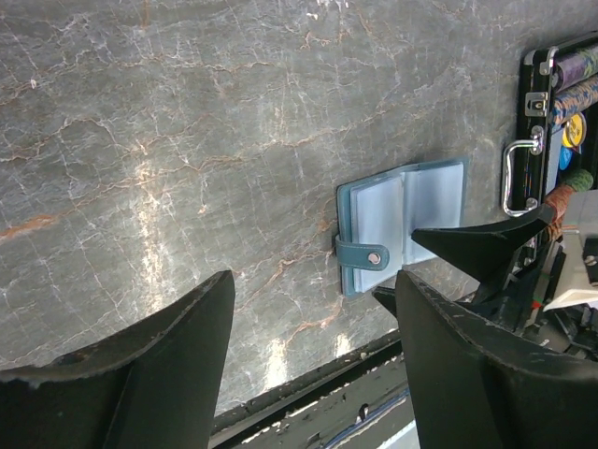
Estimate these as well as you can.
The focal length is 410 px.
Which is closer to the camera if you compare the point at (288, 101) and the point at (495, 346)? the point at (495, 346)
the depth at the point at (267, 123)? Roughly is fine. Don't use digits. twenty-seven centimetres
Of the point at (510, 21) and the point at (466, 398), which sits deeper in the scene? the point at (510, 21)
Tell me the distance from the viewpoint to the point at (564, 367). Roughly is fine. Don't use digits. six centimetres
